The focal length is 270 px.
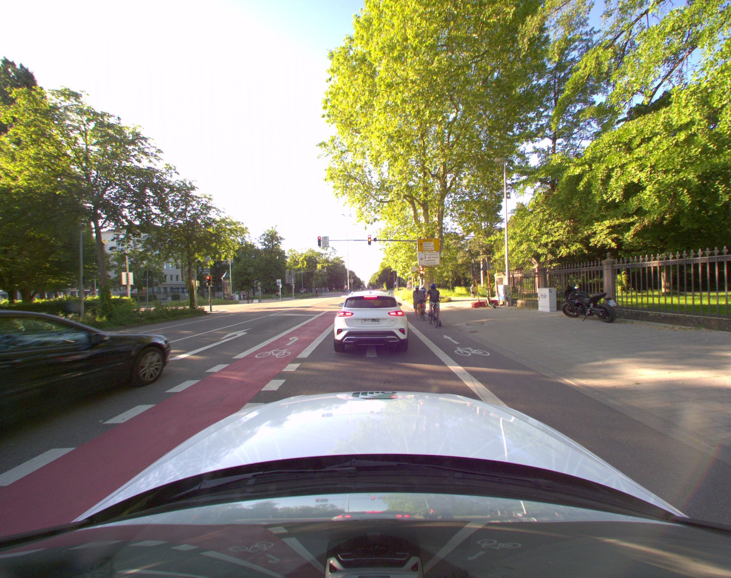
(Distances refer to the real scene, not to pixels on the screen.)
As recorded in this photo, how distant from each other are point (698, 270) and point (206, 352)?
12745 mm

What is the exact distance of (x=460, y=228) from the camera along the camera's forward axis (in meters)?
21.3

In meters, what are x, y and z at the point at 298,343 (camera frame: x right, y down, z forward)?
(-2.05, 1.57, 7.76)

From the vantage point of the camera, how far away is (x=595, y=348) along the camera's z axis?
5989 mm

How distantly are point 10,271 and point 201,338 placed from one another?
16639 millimetres

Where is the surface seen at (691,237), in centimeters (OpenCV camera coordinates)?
(2303, -353, 1966)

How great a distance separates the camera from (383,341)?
618cm

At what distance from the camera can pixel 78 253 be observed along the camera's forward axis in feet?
62.4

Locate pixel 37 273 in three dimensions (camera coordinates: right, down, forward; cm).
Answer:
(-2003, -84, 1645)

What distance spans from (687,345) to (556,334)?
2.45 meters

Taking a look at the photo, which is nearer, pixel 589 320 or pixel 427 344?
pixel 427 344

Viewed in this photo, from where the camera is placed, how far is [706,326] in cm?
678

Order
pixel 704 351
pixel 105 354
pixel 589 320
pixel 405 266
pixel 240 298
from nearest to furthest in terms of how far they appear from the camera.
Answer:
1. pixel 105 354
2. pixel 704 351
3. pixel 589 320
4. pixel 405 266
5. pixel 240 298

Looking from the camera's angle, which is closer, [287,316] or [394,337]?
[394,337]

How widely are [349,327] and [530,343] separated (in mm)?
4733

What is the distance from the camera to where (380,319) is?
6209 millimetres

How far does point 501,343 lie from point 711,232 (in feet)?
78.6

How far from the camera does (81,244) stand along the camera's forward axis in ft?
58.7

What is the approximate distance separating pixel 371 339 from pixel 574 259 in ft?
112

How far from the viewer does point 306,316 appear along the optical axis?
15460mm

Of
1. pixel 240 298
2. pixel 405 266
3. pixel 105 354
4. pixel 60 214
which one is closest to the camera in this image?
pixel 105 354

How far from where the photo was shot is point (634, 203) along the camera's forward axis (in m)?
7.57

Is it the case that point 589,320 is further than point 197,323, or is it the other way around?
point 197,323
